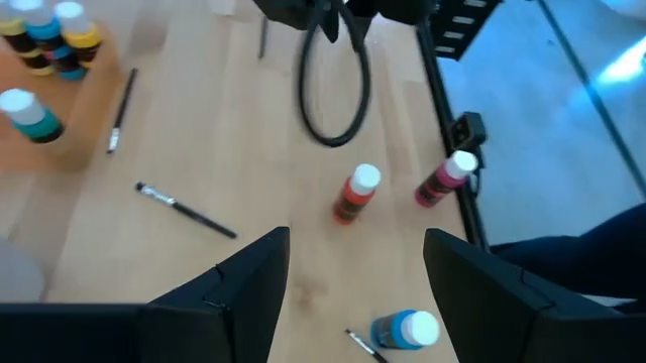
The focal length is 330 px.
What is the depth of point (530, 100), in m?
1.918
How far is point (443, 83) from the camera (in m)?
0.557
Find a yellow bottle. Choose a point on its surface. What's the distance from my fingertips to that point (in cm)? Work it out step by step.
Where the fingertips would meet: pixel (356, 241), depth ~ 11.0 cm
Yellow bottle: pixel (82, 35), depth ~ 36.8 cm
Forward = object depth - fingertip depth = 36.8 - 11.0 = 25.8 cm
Right of the fingertips ~ -28.8 cm
Down from the fingertips ~ -18.9 cm
Straight-line distance = sqrt(forward**2 + right**2 + down**2) = sqrt(25.8**2 + (-28.8)**2 + (-18.9)**2) = 43.0 cm
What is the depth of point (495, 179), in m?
1.583
